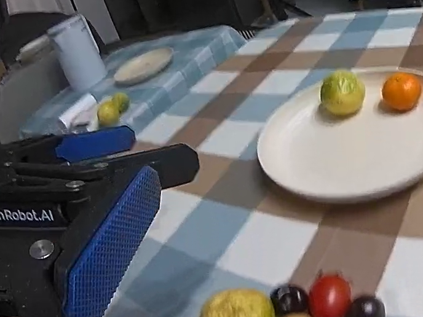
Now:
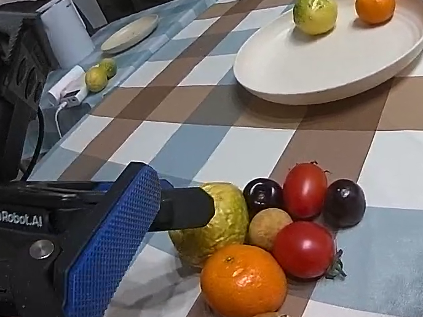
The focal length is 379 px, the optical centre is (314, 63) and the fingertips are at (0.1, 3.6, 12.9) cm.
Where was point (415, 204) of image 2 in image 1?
out of view
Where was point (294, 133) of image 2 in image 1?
[317, 229]
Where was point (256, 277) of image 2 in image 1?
out of view
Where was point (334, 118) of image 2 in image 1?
[356, 218]
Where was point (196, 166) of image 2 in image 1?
[217, 249]
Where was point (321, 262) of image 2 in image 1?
out of view
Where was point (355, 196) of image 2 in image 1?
[376, 311]
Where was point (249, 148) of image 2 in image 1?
[272, 240]
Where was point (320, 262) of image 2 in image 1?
out of view
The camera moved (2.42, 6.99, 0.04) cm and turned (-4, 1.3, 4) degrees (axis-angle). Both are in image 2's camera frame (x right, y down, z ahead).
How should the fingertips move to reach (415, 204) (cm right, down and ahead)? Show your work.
Same point in image 1: out of view, so can't triangulate
Depth by eye ≈ 23.9 cm
Right of the camera ≈ 6.9 cm
Down from the camera ≈ 9.6 cm
From the fingertips = (right, down, depth) - fingertips = (6.9, 9.6, 23.9) - (0.1, 3.6, 12.9) = (6.8, 6.0, 11.0) cm
Between the fingers? no
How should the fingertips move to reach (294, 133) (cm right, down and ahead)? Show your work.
Same point in image 1: (317, 229)
Lens distortion: too large to triangulate
Depth by eye ≈ 35.1 cm
Right of the camera = (x - centre x) * depth / focal length = (294 - 314) * 35.1 / 379 = -1.9 cm
Down from the camera = (y - centre y) * depth / focal length = (133 - 63) * 35.1 / 379 = 6.5 cm
From the fingertips = (right, down, depth) - fingertips = (-1.9, 6.5, 35.1) - (0.1, 3.6, 12.9) = (-2.0, 2.9, 22.2) cm
Between the fingers? no
